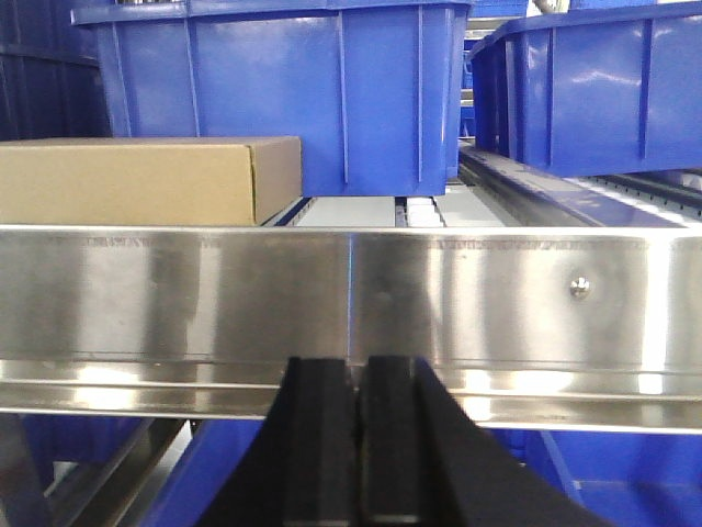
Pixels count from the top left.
Operator: From the camera's point of view, is pixel (341, 393) or pixel (393, 248) farther away?
Robot: pixel (393, 248)
Operator: From the camera's point of view, is pixel (20, 215) or pixel (632, 368) farther away?
Robot: pixel (20, 215)
Operator: From the camera's point of view, is pixel (689, 112) or pixel (105, 350) farther away?
Robot: pixel (689, 112)
Operator: Could you estimate how far pixel (350, 250) is from the camera in inches? A rough figure will do.
Robot: 10
Operator: Judging from the image, how far is pixel (20, 215) from pixel (350, 250) in inches? A rough figure will do.
Robot: 8
